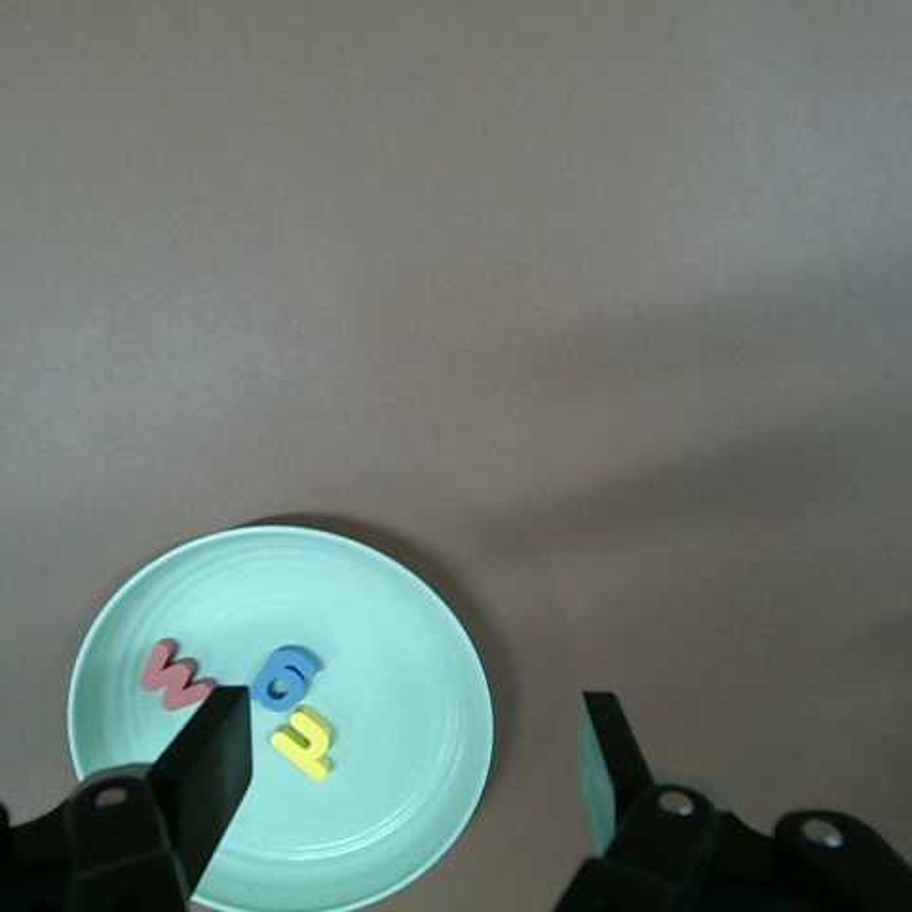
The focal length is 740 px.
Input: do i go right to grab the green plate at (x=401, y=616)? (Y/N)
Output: N
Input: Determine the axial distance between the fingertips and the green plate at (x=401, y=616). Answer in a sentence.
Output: Ignoring sideways offset, the green plate at (x=401, y=616) is ahead of the fingertips along the gripper's pointing direction by 19.2 cm.
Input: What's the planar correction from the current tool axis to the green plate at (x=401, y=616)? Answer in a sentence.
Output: The sideways and vertical offset from the gripper's axis to the green plate at (x=401, y=616) is 1.9 cm left and 2.9 cm down.
